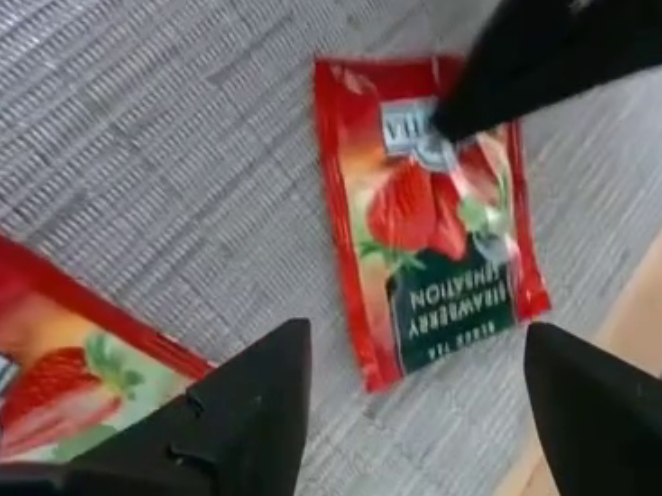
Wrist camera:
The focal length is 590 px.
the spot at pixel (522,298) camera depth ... 6.9 inches
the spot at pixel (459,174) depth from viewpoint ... 6.1 inches
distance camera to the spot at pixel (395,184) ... 5.7 inches
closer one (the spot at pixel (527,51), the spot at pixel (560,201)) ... the spot at pixel (527,51)
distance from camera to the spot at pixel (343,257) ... 5.5 inches
